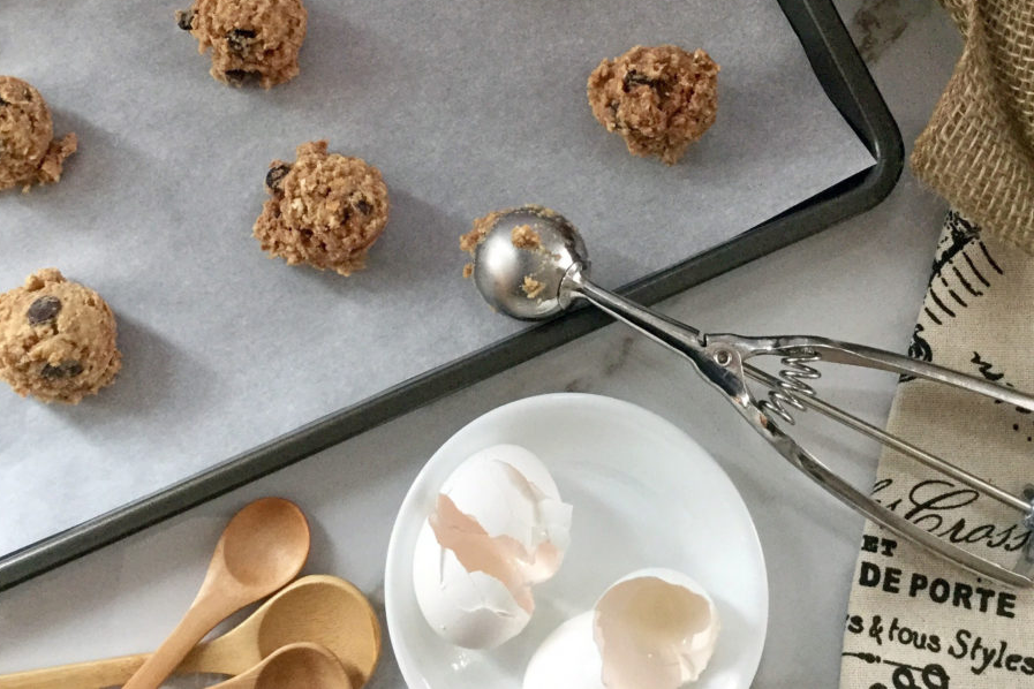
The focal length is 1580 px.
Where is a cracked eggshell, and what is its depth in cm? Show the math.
Pixel: (502, 516)
Endpoints: (454, 643), (528, 452)
Size in pixels = √((528 - 454)² + (643 - 452)²) = 205 px
Physical size ≈ 5.6 cm
Distance = focal length · physical size / size in pixels = 1580 · 5.6 / 205 = 43.2 cm
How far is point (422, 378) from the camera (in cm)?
45.6
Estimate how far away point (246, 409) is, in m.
0.46
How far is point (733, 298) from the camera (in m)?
0.48
